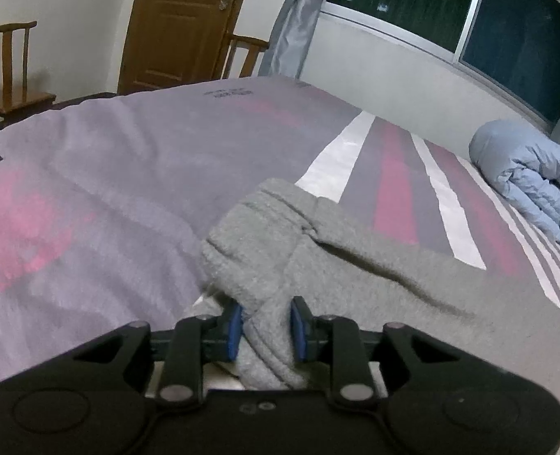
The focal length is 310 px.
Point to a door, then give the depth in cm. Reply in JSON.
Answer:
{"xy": [185, 20], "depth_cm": 141.9}

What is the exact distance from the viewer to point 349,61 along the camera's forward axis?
4.584 feet

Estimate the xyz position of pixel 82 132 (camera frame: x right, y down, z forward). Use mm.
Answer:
(-215, -106, 274)

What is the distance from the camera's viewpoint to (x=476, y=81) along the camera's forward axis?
4.143ft

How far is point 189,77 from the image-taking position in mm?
1585

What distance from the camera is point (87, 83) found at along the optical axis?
1529 millimetres

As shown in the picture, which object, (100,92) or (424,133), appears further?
(100,92)

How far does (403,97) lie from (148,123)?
4.725ft

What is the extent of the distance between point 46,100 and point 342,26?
4.903 ft

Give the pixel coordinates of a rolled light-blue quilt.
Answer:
(542, 189)

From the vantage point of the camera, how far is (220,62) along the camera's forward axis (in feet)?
4.958

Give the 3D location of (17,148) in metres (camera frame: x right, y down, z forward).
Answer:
(-0.255, -0.079, 0.209)

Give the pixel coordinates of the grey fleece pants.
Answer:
(357,267)

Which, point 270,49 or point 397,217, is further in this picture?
point 270,49

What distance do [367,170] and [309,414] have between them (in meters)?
0.435

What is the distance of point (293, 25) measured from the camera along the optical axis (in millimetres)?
1271

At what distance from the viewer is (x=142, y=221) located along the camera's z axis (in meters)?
0.202

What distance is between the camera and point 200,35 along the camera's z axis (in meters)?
1.447

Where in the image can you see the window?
(480, 8)

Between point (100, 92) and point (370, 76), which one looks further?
point (100, 92)

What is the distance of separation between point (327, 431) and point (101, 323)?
0.129 meters

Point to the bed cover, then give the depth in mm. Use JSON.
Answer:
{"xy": [111, 184], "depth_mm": 222}
